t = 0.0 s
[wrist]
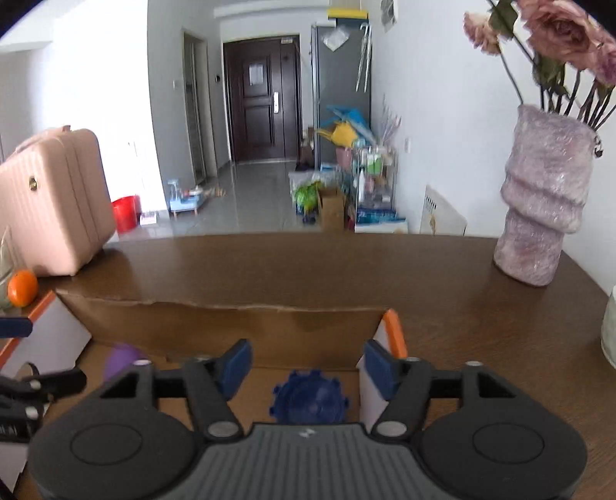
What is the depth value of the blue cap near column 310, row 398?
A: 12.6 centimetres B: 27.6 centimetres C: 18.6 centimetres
C: 18.6 centimetres
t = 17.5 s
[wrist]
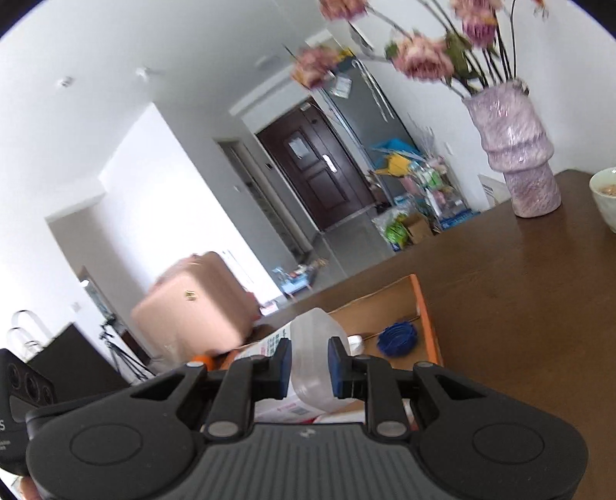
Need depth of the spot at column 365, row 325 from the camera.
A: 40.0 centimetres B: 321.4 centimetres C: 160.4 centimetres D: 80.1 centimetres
A: 40.0 centimetres
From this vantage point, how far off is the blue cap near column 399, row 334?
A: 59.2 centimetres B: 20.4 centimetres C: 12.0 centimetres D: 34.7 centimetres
D: 34.7 centimetres
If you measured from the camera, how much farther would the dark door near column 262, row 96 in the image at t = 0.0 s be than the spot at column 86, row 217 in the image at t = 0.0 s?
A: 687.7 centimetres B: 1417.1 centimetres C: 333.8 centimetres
C: 333.8 centimetres
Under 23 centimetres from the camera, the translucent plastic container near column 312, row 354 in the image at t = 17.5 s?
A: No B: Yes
B: Yes
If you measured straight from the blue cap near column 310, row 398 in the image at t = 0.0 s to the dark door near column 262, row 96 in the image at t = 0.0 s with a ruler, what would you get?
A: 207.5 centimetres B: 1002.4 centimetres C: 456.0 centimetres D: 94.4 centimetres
C: 456.0 centimetres
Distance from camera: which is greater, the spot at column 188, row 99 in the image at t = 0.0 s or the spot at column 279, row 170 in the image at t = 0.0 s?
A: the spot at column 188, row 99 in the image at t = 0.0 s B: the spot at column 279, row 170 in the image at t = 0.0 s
B: the spot at column 279, row 170 in the image at t = 0.0 s
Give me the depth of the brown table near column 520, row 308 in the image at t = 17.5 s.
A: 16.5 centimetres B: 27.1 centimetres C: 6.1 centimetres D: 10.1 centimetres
B: 27.1 centimetres
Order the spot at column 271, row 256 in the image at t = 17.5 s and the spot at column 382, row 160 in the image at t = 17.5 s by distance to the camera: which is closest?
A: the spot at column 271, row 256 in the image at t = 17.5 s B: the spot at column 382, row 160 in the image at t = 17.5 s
B: the spot at column 382, row 160 in the image at t = 17.5 s
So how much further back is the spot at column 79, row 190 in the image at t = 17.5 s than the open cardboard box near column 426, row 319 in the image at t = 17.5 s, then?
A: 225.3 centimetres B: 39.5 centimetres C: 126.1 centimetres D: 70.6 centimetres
A: 225.3 centimetres
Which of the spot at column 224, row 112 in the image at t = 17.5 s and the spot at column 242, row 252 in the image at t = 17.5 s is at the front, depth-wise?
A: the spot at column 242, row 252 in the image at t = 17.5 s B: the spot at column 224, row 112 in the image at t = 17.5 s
A: the spot at column 242, row 252 in the image at t = 17.5 s
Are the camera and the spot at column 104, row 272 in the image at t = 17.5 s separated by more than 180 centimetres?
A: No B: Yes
B: Yes
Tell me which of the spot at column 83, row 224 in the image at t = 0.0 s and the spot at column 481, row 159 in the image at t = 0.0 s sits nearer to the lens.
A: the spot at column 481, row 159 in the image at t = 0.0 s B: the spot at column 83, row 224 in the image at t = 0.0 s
B: the spot at column 83, row 224 in the image at t = 0.0 s
